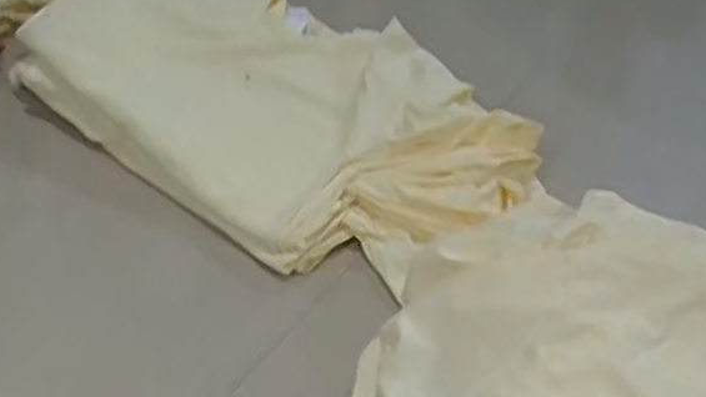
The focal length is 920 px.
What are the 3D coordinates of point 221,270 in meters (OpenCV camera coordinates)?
(-0.135, 0.074, 0.946)

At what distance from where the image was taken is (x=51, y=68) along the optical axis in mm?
1125

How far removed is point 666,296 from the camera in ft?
2.53

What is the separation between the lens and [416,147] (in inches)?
39.61

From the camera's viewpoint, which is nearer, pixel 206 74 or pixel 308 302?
pixel 308 302

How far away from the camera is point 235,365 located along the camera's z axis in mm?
864

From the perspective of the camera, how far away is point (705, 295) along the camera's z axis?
769mm

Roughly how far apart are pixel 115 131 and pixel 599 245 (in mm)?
578

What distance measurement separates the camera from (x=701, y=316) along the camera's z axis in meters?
0.76

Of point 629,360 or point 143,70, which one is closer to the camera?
point 629,360

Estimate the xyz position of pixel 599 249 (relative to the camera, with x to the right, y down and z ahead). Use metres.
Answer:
(0.213, 0.044, 0.807)

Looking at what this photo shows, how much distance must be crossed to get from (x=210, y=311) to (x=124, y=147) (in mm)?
290

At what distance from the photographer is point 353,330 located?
0.91 meters

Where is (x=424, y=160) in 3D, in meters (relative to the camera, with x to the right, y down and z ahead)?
(0.077, -0.041, 1.001)

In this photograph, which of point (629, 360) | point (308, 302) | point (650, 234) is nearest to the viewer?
point (629, 360)

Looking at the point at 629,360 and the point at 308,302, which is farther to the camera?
the point at 308,302

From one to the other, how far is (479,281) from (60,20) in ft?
2.13

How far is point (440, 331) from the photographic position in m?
0.79

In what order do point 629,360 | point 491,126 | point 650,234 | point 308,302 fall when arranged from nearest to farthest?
point 629,360 < point 650,234 < point 308,302 < point 491,126

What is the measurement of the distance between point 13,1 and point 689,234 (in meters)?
0.97

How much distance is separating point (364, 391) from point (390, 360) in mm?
39

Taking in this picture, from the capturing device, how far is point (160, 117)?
41.79 inches

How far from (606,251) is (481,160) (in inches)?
8.78
